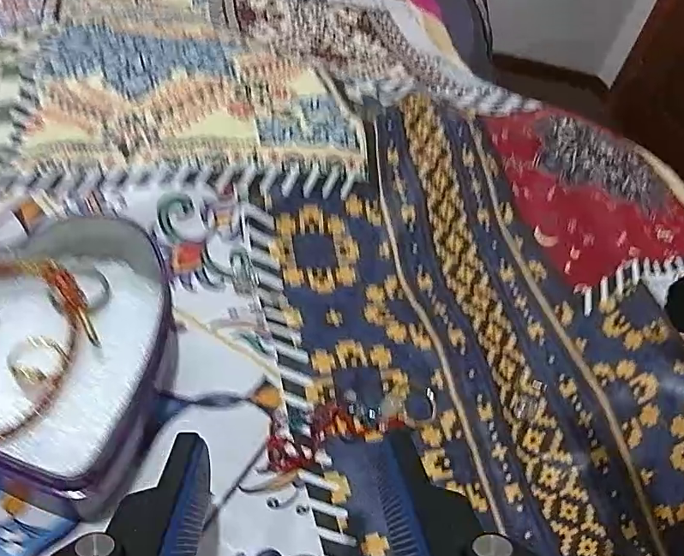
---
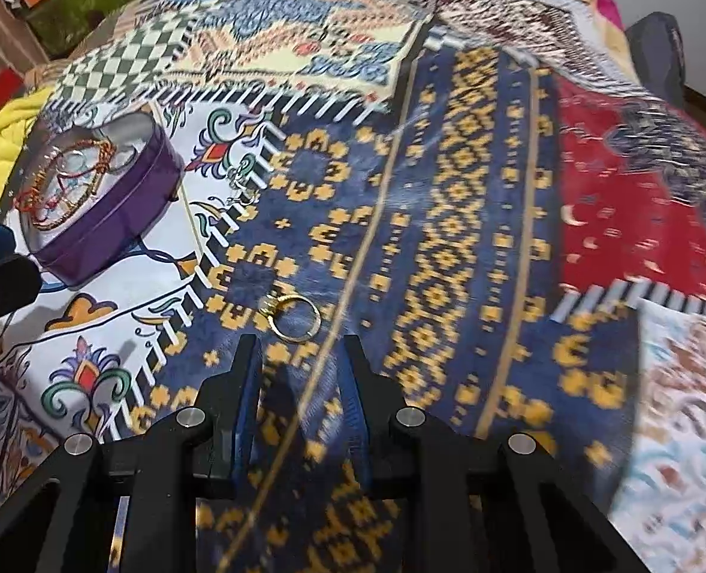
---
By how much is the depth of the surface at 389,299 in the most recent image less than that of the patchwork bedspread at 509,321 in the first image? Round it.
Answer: 10 centimetres
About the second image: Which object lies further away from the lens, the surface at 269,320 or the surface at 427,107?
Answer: the surface at 427,107
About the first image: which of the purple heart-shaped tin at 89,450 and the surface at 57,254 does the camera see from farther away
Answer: the surface at 57,254
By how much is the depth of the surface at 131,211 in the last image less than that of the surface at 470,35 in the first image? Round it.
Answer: 124 centimetres
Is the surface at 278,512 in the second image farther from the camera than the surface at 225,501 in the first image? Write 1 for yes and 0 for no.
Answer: 0
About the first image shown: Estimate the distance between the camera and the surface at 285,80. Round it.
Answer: 29 centimetres
